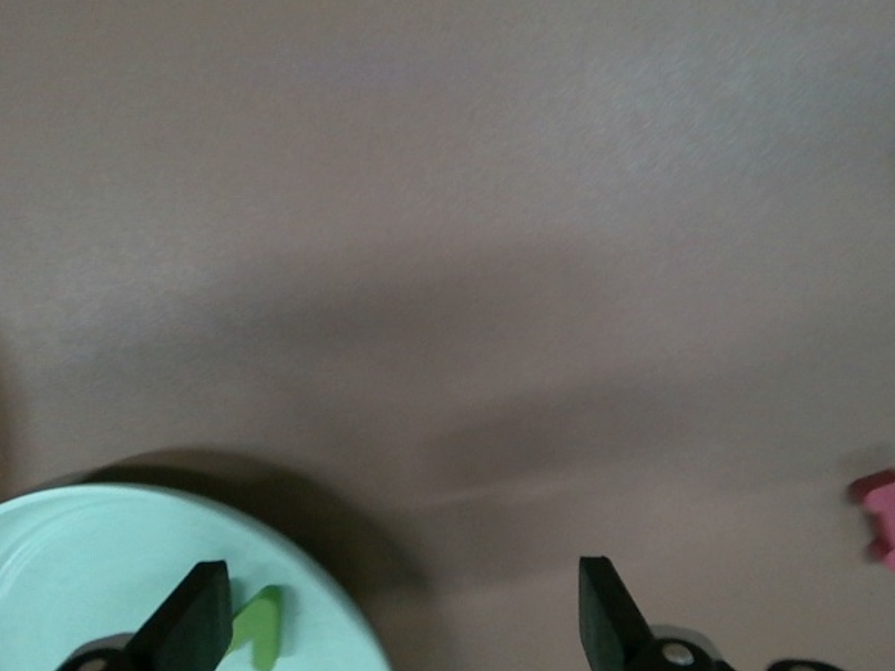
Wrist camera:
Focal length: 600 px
Suppose the image were accidentally flipped horizontally. Would the green letter at <261, 627> then show up to the right or left of the pink letter at <889, 518>? right
To look directly at the green letter at <261, 627>, should a person sharing the camera's viewpoint turn left or right? left
In standard image coordinates, where y grows downward, which of the pink letter at <889, 518> or the green letter at <261, 627> has the smaller y value? the pink letter
